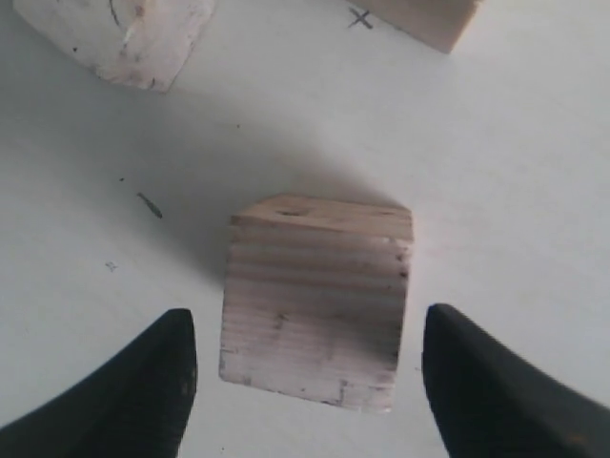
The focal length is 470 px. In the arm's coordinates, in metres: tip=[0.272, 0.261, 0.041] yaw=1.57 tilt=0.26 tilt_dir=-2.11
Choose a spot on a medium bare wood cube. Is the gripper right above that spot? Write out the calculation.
Medium bare wood cube: pixel (315, 305)
Where the gripper would land: (315, 327)
Offset right in the picture ~ -0.001 m
Offset up in the picture ~ 0.006 m
Picture right, in the arm's axes = (cos(yaw), sin(yaw)) = (cos(1.57), sin(1.57)) = (0.001, 1.000)
Picture up, in the arm's axes = (-sin(yaw), cos(yaw)) = (-1.000, 0.001)
Move = offset right * picture right + offset up * picture up = -0.001 * (0.001, 1.000) + 0.006 * (-1.000, 0.001) = (-0.006, -0.001) m
Target = tip + move = (0.272, 0.261) + (-0.006, -0.001) = (0.266, 0.260) m
Length of the move = sqrt((-0.006)**2 + (-0.001)**2) = 0.006 m
Lined up (within 0.02 m)? 0.006 < 0.02, so yes
